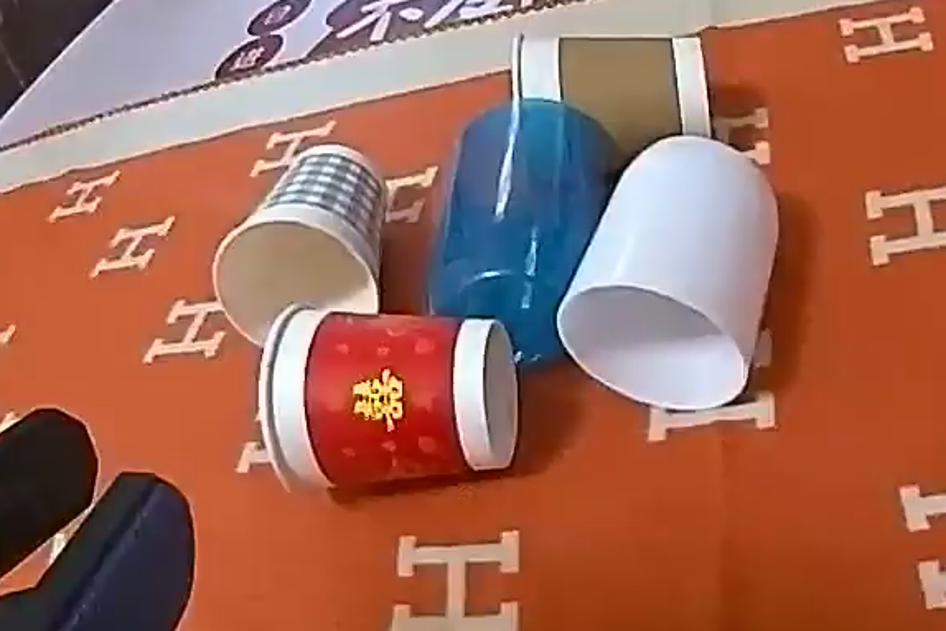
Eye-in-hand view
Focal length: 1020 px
Input: Is the red cup at <368, 401> too wide for a parallel gripper with a 5 cm stroke?
Output: yes
Input: As the camera sees it, how much left or right, up or down, and forward or back does the white cup at <661, 312> need to travel to get to the blue plastic cup at <533, 163>? [cm] Positive means left and down and forward.
Output: +4.6, -5.4, +7.1
Input: Looking at the frame, which way is the blue plastic cup at <533, 163> from the red cup at <368, 401>, up or down?
Output: up
Input: Can you tell me if the red cup at <368, 401> is right or left of the white cup at <661, 312> in this shot?
Output: left
Input: Fingers open to 10 cm. Is the white cup at <661, 312> narrow enough for them?
Output: yes
